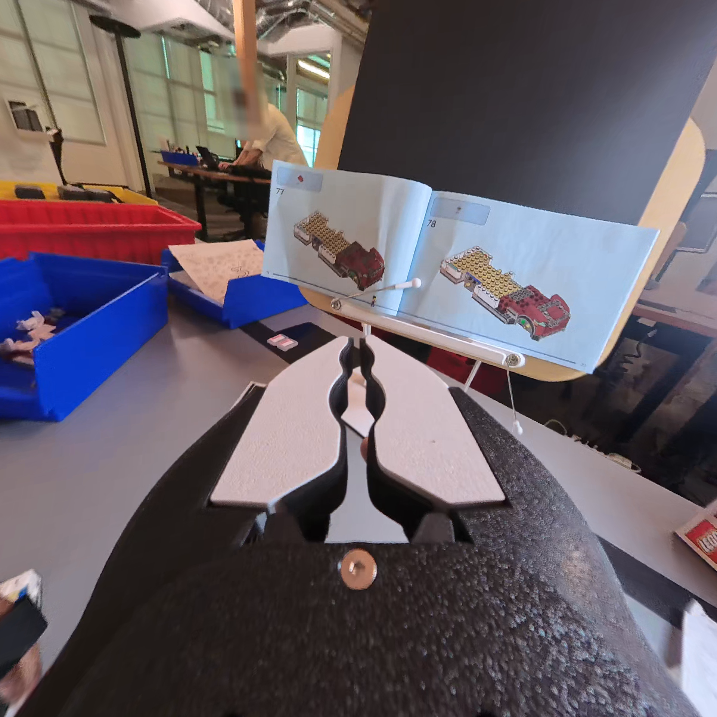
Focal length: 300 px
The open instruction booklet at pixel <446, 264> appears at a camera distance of 12 in.
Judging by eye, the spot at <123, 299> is 16 in from the camera.
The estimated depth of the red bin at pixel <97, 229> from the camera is 23 in.
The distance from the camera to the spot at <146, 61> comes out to 191 in.
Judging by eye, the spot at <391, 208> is 12 in from the camera.
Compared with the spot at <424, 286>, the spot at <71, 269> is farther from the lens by 8 in.
